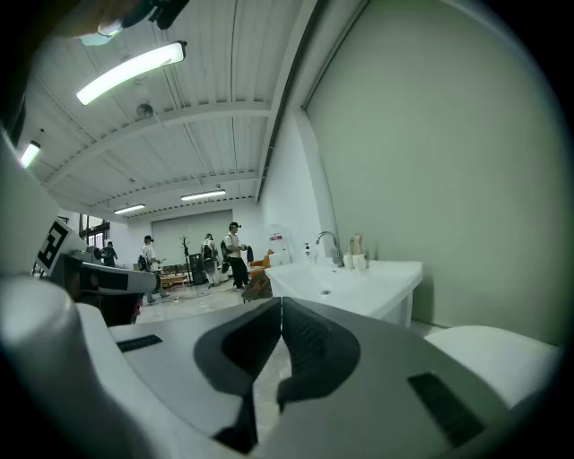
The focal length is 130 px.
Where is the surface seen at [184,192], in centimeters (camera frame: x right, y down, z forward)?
(-281.9, -105.7, 321.1)

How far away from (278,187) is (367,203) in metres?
1.717

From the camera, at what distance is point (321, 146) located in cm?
123.4

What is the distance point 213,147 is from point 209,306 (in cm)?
294.7

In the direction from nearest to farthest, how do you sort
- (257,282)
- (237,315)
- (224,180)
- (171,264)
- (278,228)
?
(237,315), (257,282), (278,228), (224,180), (171,264)

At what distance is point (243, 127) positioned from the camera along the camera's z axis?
1.837 metres

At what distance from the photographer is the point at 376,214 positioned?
0.788m

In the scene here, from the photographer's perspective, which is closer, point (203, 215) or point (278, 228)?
point (278, 228)

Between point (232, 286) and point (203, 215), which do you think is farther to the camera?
point (203, 215)

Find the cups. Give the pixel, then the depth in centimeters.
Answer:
(356, 260), 70.9 centimeters

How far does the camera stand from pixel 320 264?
1.156 metres

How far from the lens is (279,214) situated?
2474mm

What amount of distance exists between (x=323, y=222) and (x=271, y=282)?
2.298ft

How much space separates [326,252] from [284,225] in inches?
45.64

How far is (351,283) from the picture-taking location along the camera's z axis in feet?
2.366

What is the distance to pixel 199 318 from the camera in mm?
64

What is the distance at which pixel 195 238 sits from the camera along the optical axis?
12.690ft

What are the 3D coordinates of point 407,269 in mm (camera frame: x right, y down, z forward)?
(555, 179, 483)
